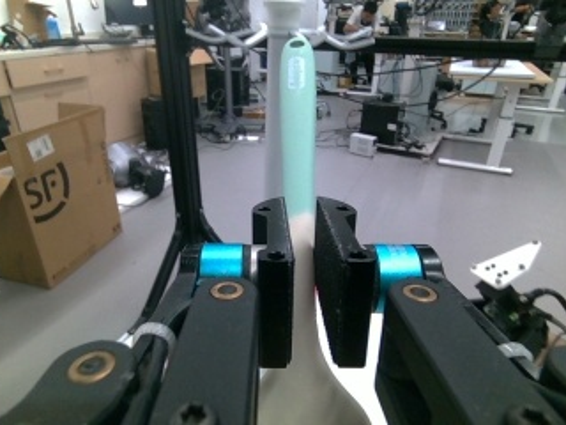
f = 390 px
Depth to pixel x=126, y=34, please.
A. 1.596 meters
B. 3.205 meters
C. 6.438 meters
B.
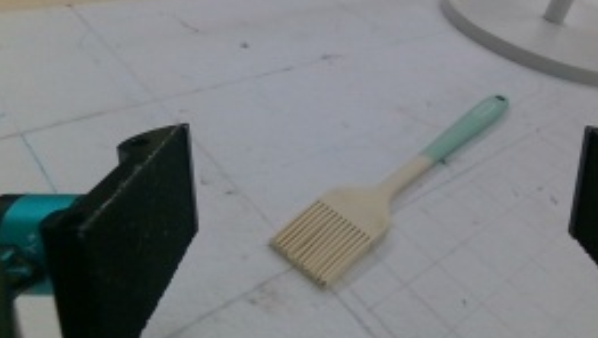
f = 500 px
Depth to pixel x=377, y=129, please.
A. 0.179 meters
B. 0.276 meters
B.
